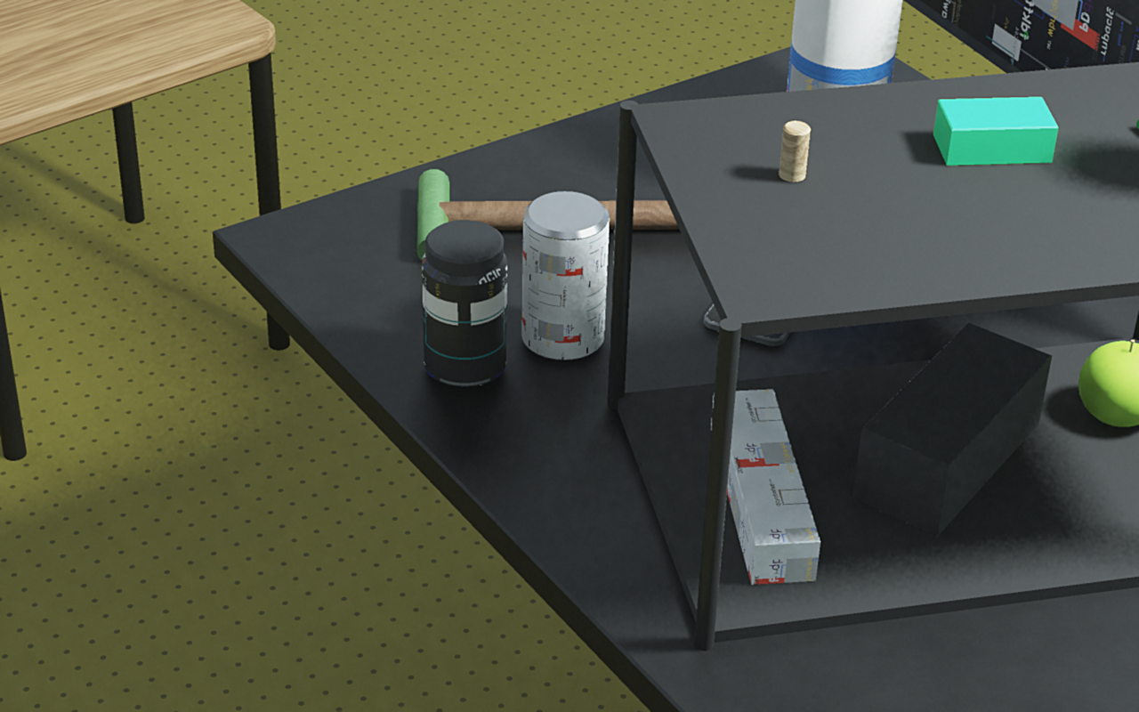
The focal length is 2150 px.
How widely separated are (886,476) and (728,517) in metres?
0.116

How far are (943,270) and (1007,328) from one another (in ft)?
1.405

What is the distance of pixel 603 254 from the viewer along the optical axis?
1.659 m

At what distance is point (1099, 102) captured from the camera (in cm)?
152.1

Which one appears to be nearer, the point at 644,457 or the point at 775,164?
the point at 775,164

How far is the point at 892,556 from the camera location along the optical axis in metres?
1.508

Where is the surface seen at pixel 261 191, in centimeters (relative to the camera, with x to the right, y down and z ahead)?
(-38.3, -20.4, 267.0)

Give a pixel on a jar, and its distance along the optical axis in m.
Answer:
[464,303], 1.617 m

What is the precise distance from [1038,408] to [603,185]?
0.480 meters

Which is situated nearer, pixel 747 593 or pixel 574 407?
pixel 747 593

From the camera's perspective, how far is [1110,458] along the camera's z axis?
160.2 centimetres

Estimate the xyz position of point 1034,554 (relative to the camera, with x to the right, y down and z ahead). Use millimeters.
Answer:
(327, 140, 1513)

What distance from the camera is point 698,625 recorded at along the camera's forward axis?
1432 mm

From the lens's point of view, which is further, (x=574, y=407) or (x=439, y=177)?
(x=439, y=177)

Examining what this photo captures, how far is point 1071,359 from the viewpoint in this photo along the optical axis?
5.588ft

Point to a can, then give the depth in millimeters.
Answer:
[564,275], 1649 millimeters

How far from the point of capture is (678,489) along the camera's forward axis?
1562 mm

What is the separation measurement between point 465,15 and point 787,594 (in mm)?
2255

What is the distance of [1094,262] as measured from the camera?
4.445 ft
